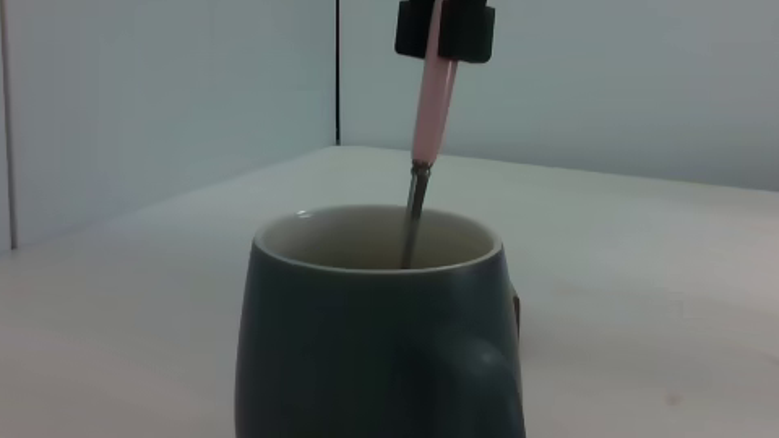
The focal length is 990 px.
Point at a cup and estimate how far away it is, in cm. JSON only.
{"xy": [375, 370], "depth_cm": 26.7}
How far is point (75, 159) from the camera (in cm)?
66.1
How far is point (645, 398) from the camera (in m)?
0.408
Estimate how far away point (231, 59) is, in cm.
80.6
